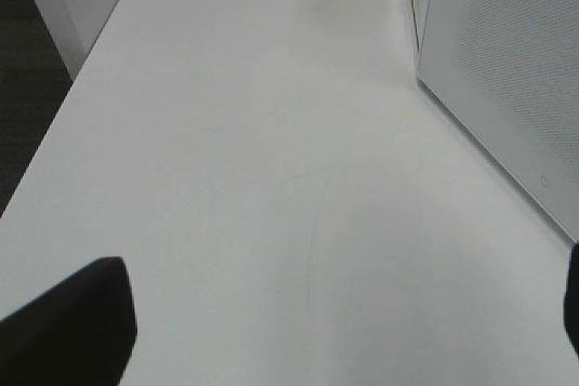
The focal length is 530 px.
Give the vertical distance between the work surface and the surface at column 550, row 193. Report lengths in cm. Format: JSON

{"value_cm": 2.4}

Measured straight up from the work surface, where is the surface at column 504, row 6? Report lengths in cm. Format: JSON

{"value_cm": 14.0}

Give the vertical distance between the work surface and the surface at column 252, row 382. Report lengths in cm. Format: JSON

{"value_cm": 0.0}

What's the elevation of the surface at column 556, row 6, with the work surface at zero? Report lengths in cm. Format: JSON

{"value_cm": 16.5}

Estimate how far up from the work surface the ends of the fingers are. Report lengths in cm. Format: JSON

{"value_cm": 25.2}

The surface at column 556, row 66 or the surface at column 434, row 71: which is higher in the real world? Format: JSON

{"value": "surface at column 556, row 66"}

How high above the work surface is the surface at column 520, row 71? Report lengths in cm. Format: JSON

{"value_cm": 10.2}

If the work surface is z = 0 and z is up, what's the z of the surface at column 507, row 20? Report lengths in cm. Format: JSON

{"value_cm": 13.2}

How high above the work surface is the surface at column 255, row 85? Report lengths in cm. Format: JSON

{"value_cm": 0.0}

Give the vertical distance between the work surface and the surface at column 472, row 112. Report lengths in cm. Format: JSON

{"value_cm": 2.5}

